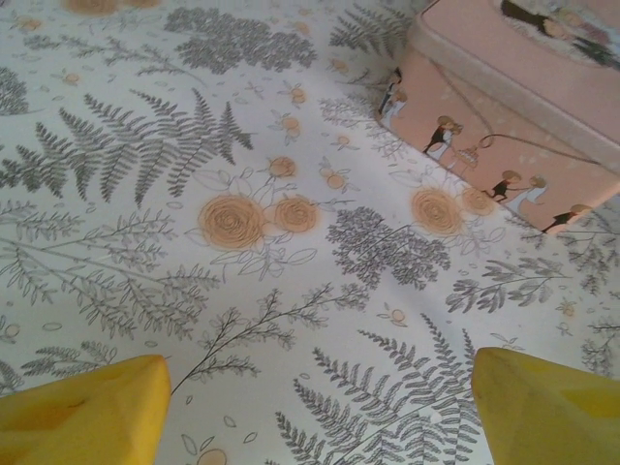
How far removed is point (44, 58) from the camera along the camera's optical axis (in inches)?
10.55

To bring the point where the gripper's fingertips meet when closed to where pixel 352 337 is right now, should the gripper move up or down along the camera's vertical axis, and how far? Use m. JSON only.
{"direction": "down", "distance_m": 0.025}

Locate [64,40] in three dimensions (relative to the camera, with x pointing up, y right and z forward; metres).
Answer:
(0.145, -0.188, 0.281)

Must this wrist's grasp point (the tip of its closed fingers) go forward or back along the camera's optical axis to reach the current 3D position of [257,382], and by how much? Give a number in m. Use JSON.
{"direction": "forward", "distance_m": 0.098}

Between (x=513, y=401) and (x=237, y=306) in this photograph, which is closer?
(x=513, y=401)

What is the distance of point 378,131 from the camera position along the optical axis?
0.308m

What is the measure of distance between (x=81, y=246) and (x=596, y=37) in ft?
1.287

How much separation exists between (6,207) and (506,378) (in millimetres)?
252

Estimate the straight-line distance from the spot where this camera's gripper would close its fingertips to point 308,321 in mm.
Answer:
121

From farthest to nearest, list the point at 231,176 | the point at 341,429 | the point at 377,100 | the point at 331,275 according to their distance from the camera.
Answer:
the point at 377,100
the point at 231,176
the point at 331,275
the point at 341,429

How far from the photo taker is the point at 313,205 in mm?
255

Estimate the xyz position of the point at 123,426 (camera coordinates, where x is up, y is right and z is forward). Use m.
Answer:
(-0.039, -0.038, 0.075)

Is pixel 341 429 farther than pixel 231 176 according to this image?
No

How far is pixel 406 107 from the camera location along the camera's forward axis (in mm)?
286

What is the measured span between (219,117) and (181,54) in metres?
0.074

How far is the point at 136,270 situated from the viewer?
206 millimetres

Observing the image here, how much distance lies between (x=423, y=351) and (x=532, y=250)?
12.8 centimetres

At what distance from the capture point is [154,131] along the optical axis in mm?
257

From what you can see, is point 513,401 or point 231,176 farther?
point 231,176

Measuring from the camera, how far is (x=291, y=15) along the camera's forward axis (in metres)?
0.365

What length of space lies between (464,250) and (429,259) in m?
0.031

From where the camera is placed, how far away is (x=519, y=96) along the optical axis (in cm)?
23.4

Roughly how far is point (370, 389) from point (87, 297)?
156 millimetres

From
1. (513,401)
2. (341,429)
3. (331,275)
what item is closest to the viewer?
(513,401)

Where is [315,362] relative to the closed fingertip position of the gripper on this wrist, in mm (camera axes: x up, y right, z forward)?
(-35, -1, 109)

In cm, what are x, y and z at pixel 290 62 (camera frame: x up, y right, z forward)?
(14.9, -2.0, 32.7)

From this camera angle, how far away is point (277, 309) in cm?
21.3
